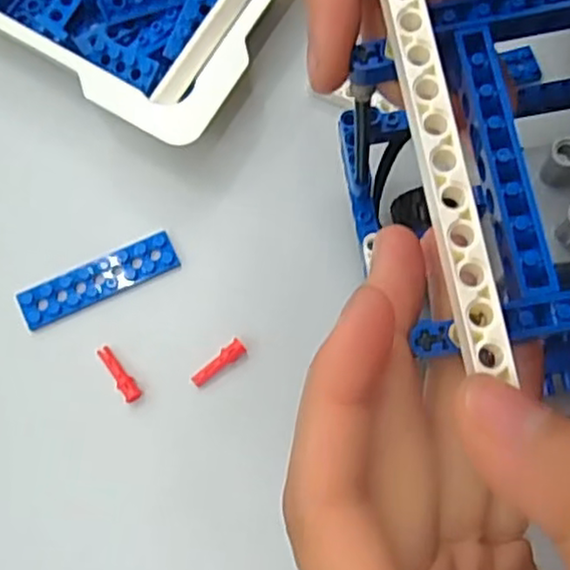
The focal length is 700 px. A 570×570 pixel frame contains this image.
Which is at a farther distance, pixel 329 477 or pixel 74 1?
pixel 74 1

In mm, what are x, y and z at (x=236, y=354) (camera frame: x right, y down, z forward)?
(-19, 27, 272)

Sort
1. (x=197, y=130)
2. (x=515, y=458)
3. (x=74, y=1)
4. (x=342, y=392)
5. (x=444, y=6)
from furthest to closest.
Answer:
(x=74, y=1) > (x=197, y=130) > (x=444, y=6) > (x=342, y=392) > (x=515, y=458)

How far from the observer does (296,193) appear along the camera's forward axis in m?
0.290

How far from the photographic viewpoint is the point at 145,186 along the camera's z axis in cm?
28.9

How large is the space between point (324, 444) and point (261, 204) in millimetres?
170

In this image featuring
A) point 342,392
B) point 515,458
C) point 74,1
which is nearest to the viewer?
point 515,458

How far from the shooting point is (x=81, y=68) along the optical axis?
0.270 metres

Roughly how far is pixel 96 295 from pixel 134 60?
0.314 feet

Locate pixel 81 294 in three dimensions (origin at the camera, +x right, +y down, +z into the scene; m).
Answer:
(-0.080, 0.004, 0.276)

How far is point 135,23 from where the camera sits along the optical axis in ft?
0.962

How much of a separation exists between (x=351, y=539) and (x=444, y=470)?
3.8 cm

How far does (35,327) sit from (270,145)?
4.66 inches

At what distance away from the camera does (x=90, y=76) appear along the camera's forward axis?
269 mm

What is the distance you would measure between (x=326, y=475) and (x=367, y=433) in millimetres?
12

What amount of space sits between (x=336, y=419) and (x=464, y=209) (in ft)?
0.159

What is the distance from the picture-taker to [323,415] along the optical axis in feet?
0.442

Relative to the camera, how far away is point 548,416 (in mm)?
116

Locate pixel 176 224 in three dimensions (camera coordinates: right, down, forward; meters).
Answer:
(-0.045, -0.025, 0.289)

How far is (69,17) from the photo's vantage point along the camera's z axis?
300 millimetres

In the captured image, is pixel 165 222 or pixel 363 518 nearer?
pixel 363 518

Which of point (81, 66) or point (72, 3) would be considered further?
point (72, 3)

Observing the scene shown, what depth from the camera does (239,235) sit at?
0.290 meters
